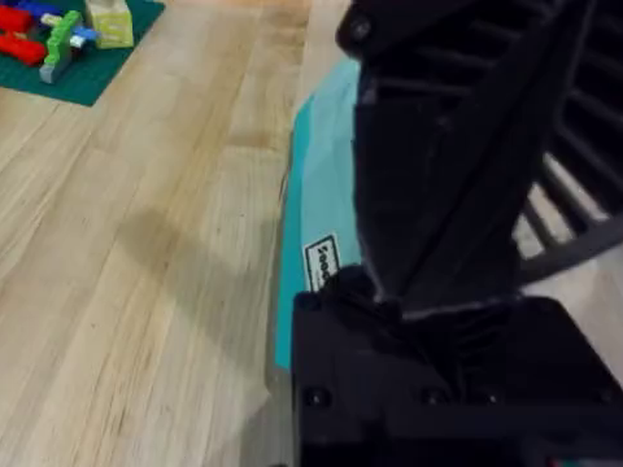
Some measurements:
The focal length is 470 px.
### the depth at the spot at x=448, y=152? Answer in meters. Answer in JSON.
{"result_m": 0.138}

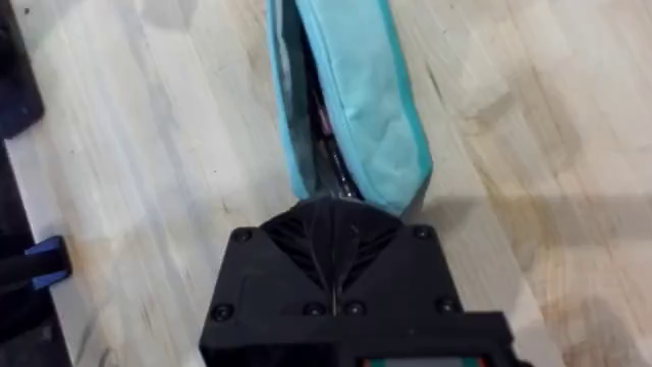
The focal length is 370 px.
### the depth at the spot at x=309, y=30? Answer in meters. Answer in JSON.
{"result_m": 0.217}

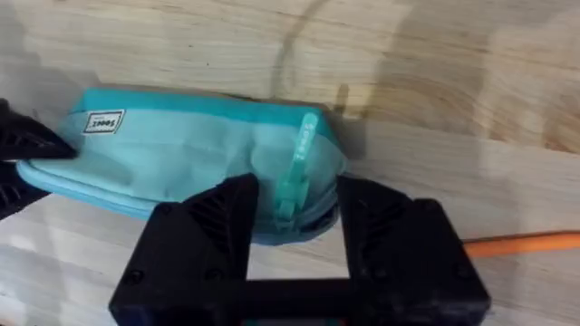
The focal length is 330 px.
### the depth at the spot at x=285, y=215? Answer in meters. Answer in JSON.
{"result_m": 0.206}

